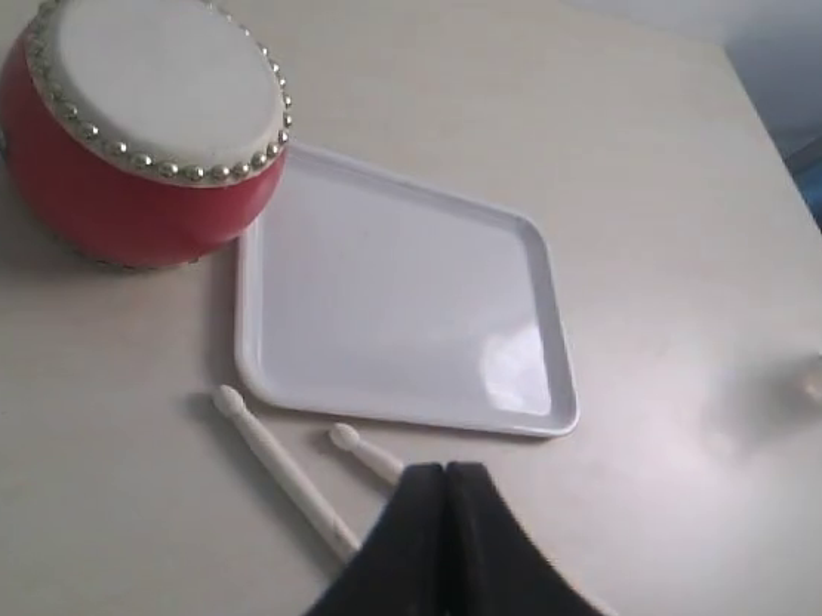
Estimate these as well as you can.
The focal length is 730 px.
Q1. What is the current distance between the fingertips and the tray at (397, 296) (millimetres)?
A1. 390

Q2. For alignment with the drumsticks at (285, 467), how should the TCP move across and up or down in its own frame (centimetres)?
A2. 8.6 left, 14.5 down

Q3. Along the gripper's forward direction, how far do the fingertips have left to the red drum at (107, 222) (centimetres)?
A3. 24.7

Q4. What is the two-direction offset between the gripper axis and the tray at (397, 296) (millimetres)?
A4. 29 left, 89 down

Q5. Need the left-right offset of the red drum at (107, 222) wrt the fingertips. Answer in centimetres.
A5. 16.0 left

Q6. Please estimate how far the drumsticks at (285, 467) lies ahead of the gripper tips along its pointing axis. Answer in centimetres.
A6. 25.0

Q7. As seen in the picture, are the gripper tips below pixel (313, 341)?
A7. yes

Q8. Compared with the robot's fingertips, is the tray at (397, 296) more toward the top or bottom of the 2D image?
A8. top

